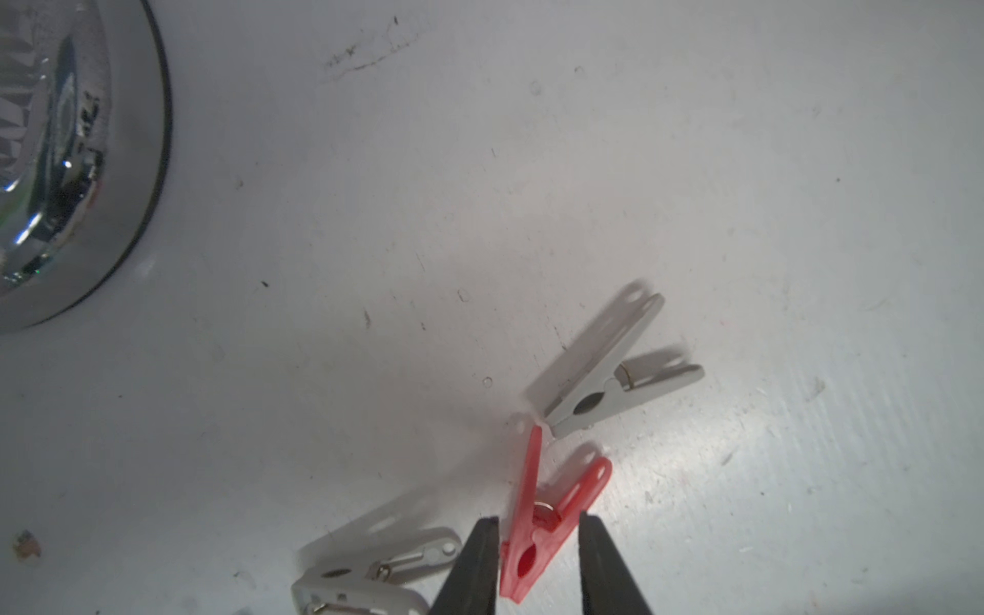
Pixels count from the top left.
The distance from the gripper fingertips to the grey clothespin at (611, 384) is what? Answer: about 5.8 cm
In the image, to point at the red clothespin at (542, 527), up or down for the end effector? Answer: down
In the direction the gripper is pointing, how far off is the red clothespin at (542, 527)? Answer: about 1.8 cm
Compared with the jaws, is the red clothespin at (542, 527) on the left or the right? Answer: right
